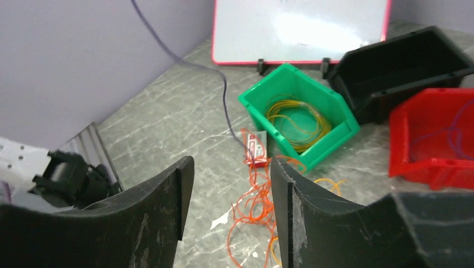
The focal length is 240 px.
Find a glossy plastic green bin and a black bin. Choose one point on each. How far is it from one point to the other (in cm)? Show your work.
Glossy plastic green bin: pixel (287, 82), depth ~ 48.1 cm
Black bin: pixel (385, 71), depth ~ 46.0 cm
Gap across the image ~ 18.7 cm
Depth gap = 48.1 - 46.0 = 2.1 cm
Distance = sqrt(gap across the image**2 + depth gap**2) = sqrt(18.7**2 + 2.1**2) = 18.8 cm
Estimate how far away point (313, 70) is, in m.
0.542
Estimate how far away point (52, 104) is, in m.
0.632
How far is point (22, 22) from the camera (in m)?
0.525
